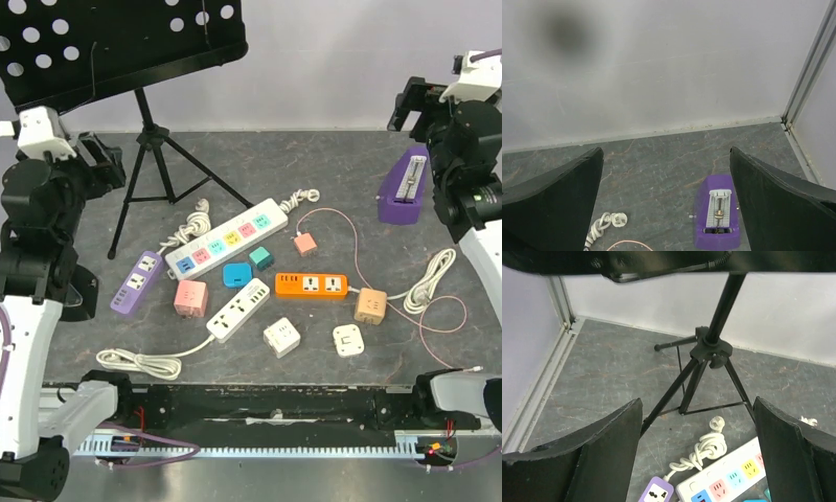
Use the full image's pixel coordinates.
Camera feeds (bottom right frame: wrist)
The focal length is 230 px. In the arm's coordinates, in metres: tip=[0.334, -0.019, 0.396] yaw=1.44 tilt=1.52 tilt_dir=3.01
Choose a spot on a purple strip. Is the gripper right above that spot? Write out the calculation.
Purple strip: at (656, 492)
Spot straight below the gripper: (658, 499)
Offset right in the picture ≈ -0.005 m
Offset up in the picture ≈ 0.005 m
Picture right, in the arm's axes = (cos(yaw), sin(yaw)) = (cos(1.44), sin(1.44)) = (0.130, 0.991)
Picture up, in the arm's axes = (-sin(yaw), cos(yaw)) = (-0.991, 0.130)
Move = offset right × picture right + offset up × picture up = -0.005 × (0.130, 0.991) + 0.005 × (-0.991, 0.130) = (-0.006, -0.004) m
Goal = tip + move = (0.334, -0.019) + (-0.006, -0.004) = (0.328, -0.023) m
Length of the move = √((-0.006)² + (-0.004)²) = 0.007 m
Lined up (within 0.02 m)? 0.007 < 0.02, so yes
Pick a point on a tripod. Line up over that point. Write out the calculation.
Tripod: at (709, 352)
Spot straight below the gripper: (658, 499)
Offset right in the picture ≈ 0.039 m
Offset up in the picture ≈ 0.150 m
Picture right, in the arm's axes = (cos(yaw), sin(yaw)) = (cos(1.44), sin(1.44)) = (0.130, 0.991)
Picture up, in the arm's axes = (-sin(yaw), cos(yaw)) = (-0.991, 0.130)
Move = offset right × picture right + offset up × picture up = 0.039 × (0.130, 0.991) + 0.150 × (-0.991, 0.130) = (-0.144, 0.058) m
Goal = tip + move = (0.334, -0.019) + (-0.144, 0.058) = (0.190, 0.039) m
Length of the move = √((-0.144)² + 0.058²) = 0.155 m
Lined up to begin with (within 0.02 m)? 0.155 ≥ 0.02, so no
